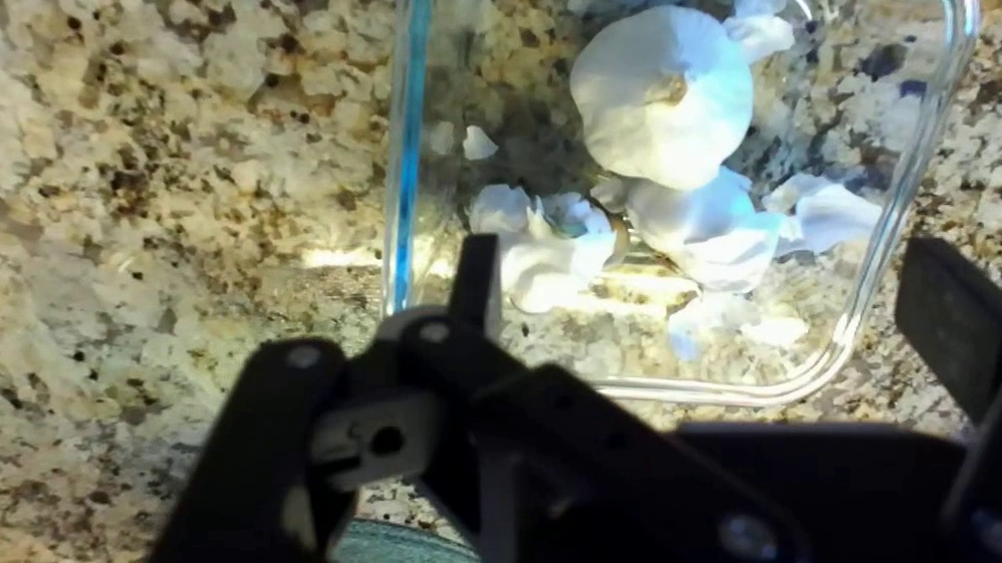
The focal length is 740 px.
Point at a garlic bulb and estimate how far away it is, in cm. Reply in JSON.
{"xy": [662, 77], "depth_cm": 22.6}
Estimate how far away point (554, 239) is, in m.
0.249
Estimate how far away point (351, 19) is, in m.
0.255
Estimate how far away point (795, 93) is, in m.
0.282
